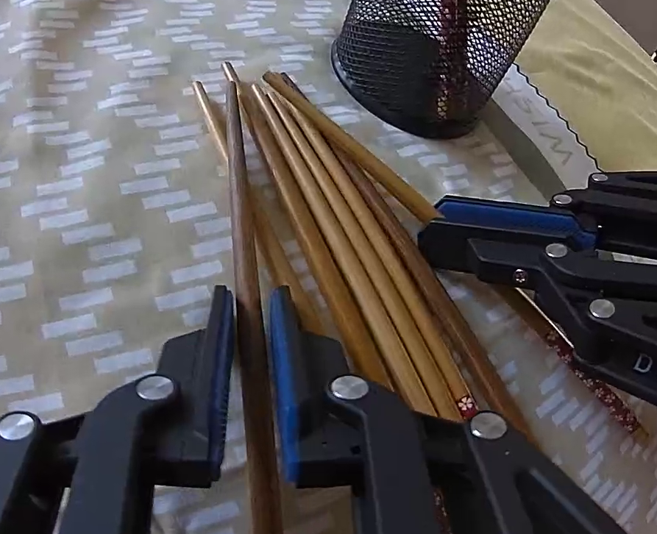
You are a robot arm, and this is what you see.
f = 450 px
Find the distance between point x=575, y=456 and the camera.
142 mm.
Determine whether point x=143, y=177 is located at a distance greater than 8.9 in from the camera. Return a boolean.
False
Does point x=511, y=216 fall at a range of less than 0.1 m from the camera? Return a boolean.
False
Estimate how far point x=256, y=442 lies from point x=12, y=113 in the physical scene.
141 mm.
